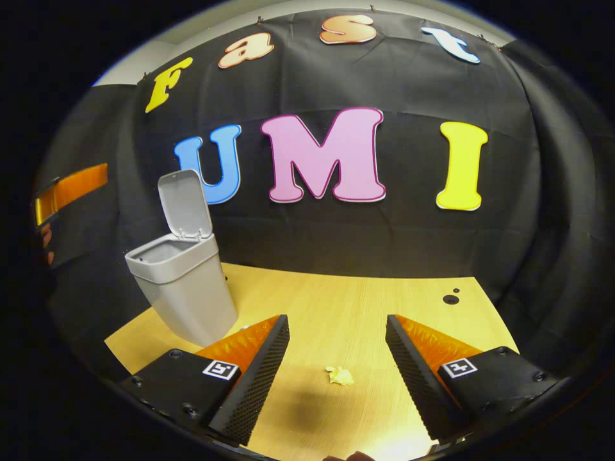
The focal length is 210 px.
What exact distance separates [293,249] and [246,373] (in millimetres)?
656

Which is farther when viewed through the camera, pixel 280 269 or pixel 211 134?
pixel 280 269

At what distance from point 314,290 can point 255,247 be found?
29.6 cm

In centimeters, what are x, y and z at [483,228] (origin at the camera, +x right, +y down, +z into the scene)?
(54.4, -1.1, 46.8)

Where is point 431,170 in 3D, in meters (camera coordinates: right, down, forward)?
(0.326, -0.187, 0.456)

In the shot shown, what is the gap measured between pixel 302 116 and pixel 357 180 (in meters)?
0.260

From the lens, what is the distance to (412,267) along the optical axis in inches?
24.22

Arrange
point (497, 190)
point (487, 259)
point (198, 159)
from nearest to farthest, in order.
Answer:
point (497, 190), point (487, 259), point (198, 159)

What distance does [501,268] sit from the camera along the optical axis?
1.601 ft

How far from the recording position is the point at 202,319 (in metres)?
0.393

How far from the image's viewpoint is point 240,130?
1.872ft

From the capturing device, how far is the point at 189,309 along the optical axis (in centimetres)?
36.7

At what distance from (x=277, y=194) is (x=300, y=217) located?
0.360ft

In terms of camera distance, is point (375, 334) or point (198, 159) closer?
point (375, 334)

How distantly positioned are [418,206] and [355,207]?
183 mm

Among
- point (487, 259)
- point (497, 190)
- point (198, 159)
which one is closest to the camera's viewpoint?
point (497, 190)

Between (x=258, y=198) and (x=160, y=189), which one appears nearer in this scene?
(x=160, y=189)

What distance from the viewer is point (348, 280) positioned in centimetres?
69.3

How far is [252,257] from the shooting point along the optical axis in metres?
0.807

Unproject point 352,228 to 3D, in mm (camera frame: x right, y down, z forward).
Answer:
(137, -6, 616)

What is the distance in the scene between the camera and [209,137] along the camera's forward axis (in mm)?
610

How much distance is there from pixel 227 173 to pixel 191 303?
1.620 feet

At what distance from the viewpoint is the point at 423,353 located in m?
0.076
